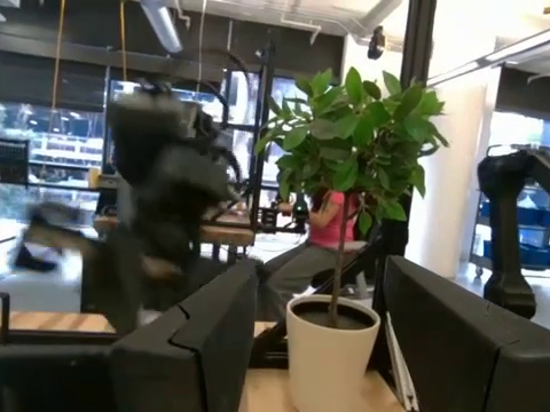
Q: left or right of the gripper, the white pot @ (x=329, y=350)?
A: right
Q: Teleop check — nudging the hand 21 centimetres forward, would it still be short of the white pot @ (x=329, y=350)? (yes/no)
A: yes
